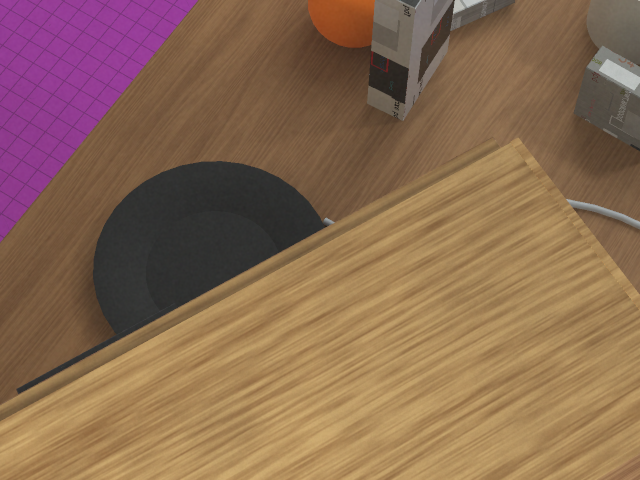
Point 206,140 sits 5.1 ft from the camera.
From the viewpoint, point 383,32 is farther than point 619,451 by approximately 1.8 ft.
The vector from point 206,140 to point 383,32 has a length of 0.6 ft.
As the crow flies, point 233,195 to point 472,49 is 0.9 ft.
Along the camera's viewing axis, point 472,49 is 5.3 ft out.
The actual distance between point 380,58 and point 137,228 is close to 0.8 ft.
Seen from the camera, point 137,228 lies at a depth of 5.0 ft.
